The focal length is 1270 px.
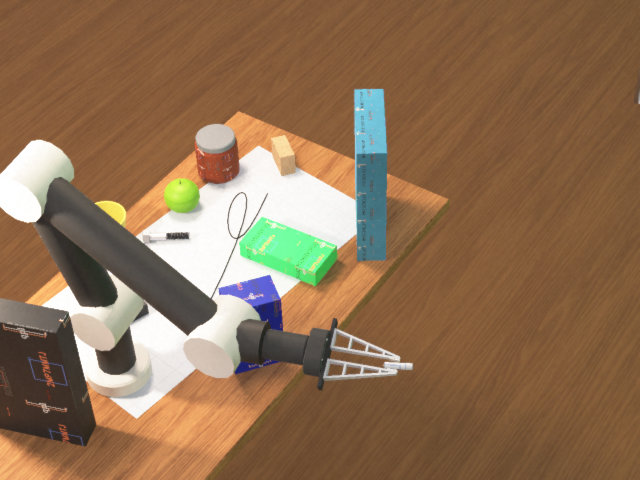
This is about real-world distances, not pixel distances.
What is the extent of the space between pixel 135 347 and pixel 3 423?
0.269m

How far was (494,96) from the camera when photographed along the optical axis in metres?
4.216

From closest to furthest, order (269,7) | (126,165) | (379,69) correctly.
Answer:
1. (126,165)
2. (379,69)
3. (269,7)

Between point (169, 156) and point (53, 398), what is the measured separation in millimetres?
1977

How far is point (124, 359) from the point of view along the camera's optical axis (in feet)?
7.430

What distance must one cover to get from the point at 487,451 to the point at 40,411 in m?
1.384

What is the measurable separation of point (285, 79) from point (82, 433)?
231.3 centimetres

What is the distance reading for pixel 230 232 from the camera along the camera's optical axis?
258.9 centimetres

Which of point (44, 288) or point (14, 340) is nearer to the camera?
point (14, 340)

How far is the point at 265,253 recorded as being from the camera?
249.1cm

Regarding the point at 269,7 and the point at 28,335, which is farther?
the point at 269,7

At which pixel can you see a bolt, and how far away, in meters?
[163, 236], 2.560 meters

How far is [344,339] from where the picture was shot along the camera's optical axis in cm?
347.8

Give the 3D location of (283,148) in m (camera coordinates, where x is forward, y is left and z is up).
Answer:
(2.689, 0.077, 0.193)

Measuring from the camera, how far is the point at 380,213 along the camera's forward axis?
2.431 metres

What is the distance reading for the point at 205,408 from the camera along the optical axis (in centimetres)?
227.0

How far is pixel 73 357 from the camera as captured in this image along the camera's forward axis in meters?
2.093

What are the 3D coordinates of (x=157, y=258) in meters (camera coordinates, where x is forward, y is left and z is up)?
(2.028, 0.259, -0.029)
